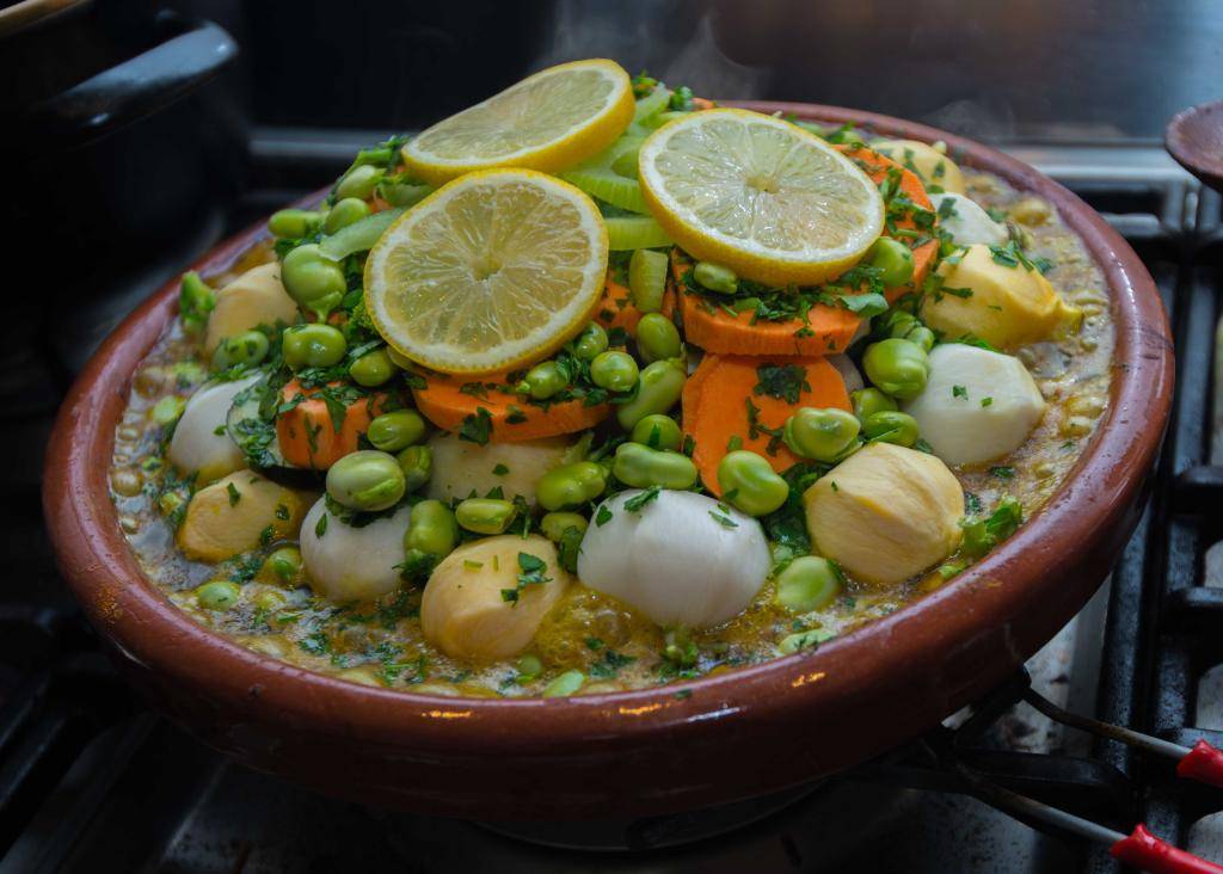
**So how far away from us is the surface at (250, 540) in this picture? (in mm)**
508 mm

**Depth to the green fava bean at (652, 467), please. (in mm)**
474 mm

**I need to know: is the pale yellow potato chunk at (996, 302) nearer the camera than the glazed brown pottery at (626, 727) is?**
No

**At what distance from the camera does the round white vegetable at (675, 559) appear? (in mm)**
461 mm

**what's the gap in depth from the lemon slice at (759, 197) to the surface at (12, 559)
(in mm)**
141 mm

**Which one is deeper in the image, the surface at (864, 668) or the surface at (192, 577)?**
The surface at (192, 577)

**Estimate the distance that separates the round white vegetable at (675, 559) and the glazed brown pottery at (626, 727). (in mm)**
56 mm

